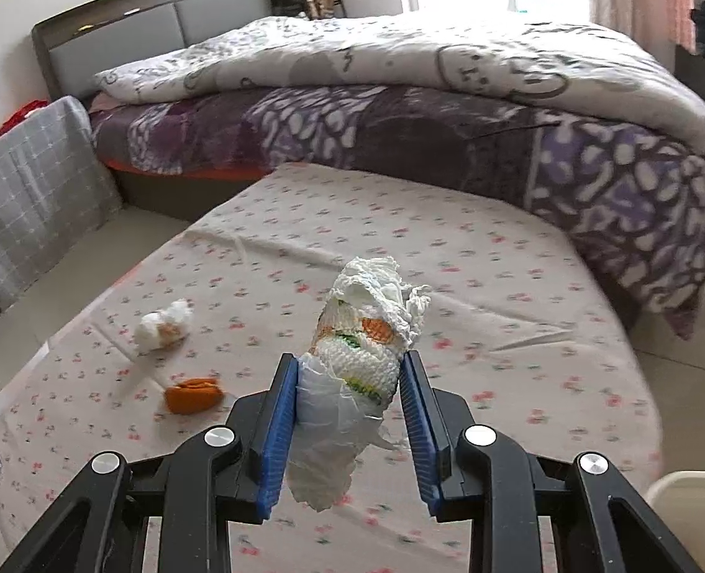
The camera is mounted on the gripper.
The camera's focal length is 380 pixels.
Query: Depth to the cherry-print cloth @ (x=508, y=337), please. Answer in millimetres.
Result: 303
Query: What distance is pixel (x=388, y=184) from the camera at? Answer in millimetres.
Result: 503
Query: Which one's nearer, pixel (x=403, y=138) or pixel (x=530, y=402)?
Result: pixel (x=530, y=402)
